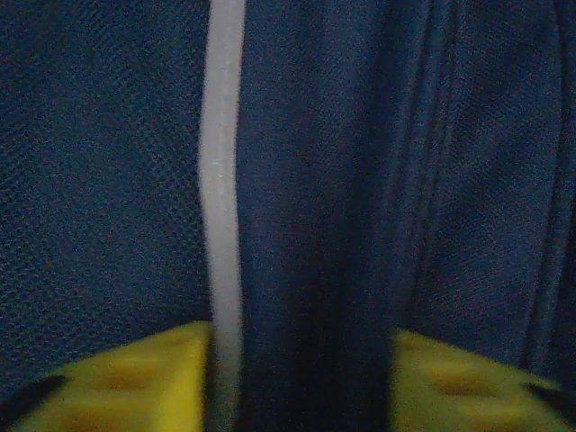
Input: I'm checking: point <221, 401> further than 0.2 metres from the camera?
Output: No.
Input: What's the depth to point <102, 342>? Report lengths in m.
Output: 0.086 metres.
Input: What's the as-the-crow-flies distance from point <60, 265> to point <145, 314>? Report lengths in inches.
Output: 1.0 inches.
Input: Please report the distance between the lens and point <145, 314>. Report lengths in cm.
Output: 8.9 centimetres.
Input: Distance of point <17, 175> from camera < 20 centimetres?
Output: Yes.
